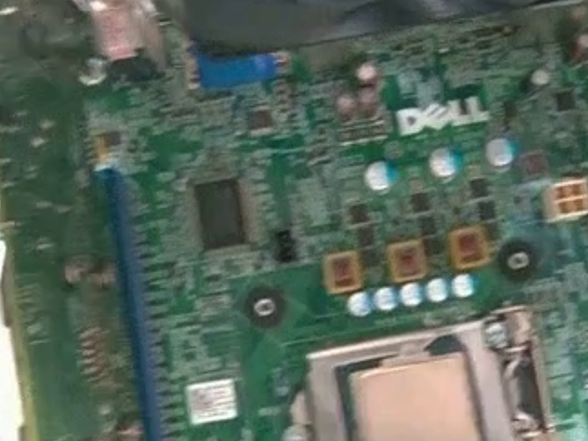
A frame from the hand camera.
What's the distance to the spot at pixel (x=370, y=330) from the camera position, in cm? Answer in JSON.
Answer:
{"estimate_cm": 20.7}
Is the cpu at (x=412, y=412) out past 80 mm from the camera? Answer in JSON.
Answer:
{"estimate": true}
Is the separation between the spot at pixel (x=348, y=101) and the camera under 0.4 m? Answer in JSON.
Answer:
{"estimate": true}
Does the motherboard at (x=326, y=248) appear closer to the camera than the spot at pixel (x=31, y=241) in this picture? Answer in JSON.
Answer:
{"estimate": false}
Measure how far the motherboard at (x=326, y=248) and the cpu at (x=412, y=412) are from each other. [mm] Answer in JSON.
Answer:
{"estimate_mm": 53}
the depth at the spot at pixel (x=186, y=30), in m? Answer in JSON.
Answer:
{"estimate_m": 0.146}
